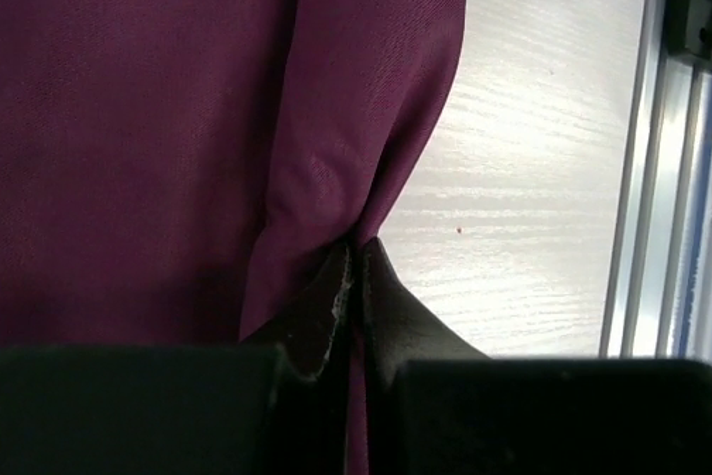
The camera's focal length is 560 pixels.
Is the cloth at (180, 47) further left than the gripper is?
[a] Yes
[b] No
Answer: a
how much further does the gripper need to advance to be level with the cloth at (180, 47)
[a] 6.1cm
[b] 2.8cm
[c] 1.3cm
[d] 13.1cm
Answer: b
